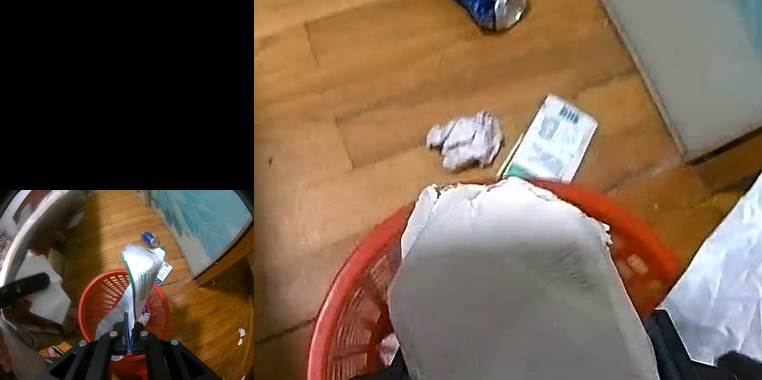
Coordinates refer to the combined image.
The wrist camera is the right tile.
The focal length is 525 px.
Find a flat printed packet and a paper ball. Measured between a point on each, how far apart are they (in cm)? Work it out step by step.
Flat printed packet: at (551, 149), depth ≈ 62.1 cm
Paper ball: at (466, 141), depth ≈ 56.7 cm
Gap in the image plane ≈ 9.5 cm
Depth gap = 62.1 − 56.7 = 5.4 cm
Total distance = √(gap in the image plane² + depth gap²) = √(9.5² + 5.4²) = 10.9 cm
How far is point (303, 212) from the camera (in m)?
0.518
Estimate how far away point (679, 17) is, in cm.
58.5
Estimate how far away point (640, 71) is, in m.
0.691
